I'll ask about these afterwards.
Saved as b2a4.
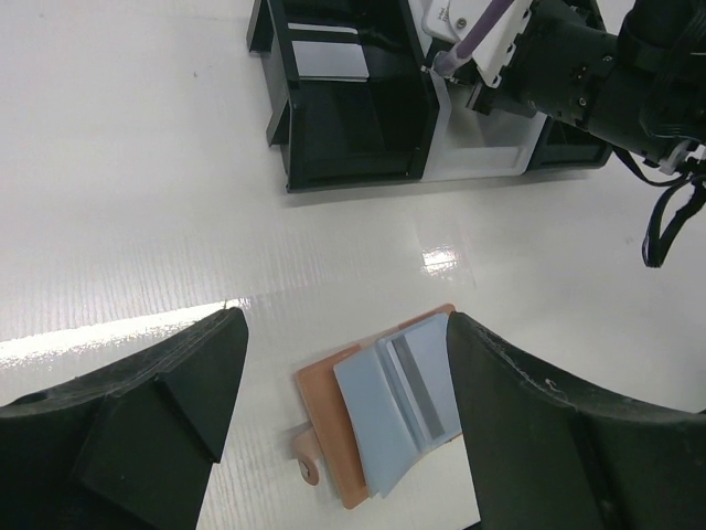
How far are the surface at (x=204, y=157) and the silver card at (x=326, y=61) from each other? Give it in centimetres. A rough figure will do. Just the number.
15

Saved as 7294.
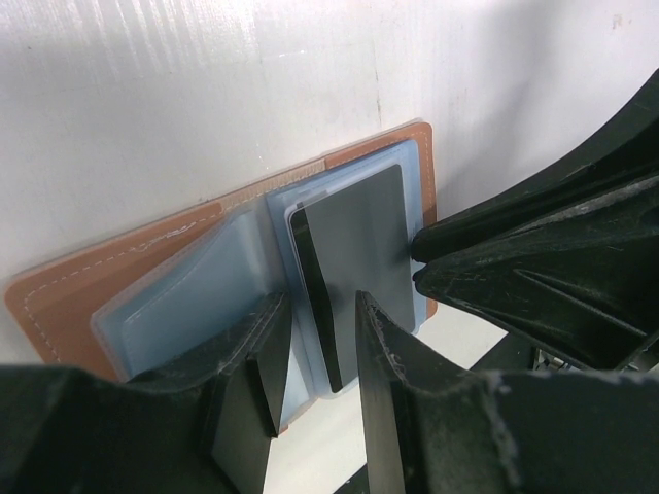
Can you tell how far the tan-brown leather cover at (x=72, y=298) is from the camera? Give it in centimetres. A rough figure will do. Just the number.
11

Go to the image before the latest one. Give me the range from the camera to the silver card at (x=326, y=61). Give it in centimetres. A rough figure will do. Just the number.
39

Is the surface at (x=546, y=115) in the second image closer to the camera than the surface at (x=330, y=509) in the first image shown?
yes

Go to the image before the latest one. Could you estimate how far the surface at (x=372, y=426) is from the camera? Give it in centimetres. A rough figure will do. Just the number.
32

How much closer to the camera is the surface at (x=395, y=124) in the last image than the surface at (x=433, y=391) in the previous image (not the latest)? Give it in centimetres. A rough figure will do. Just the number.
19

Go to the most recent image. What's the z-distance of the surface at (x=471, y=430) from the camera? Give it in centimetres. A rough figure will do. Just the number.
3

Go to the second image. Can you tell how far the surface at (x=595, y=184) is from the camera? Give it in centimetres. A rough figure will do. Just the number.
15

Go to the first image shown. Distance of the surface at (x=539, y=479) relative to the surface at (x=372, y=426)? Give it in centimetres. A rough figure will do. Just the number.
26

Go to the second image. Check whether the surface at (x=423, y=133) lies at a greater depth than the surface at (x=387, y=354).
yes

